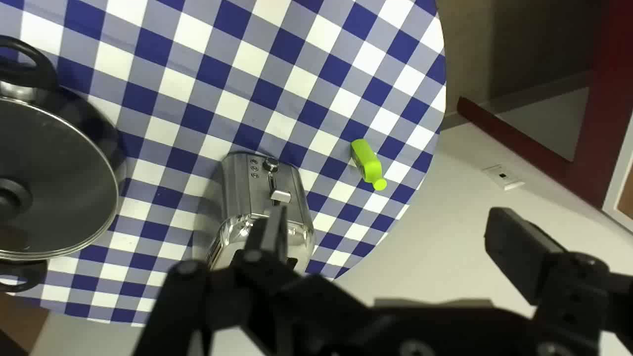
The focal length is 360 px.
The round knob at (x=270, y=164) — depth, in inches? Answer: 23.5 in
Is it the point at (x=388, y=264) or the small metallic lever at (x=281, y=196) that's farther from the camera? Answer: the point at (x=388, y=264)
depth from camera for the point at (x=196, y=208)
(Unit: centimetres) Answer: 67.0 cm
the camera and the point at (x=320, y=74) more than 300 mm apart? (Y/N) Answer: Y
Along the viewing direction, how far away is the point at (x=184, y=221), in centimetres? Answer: 67.6 cm
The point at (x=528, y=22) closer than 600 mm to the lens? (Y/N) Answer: N
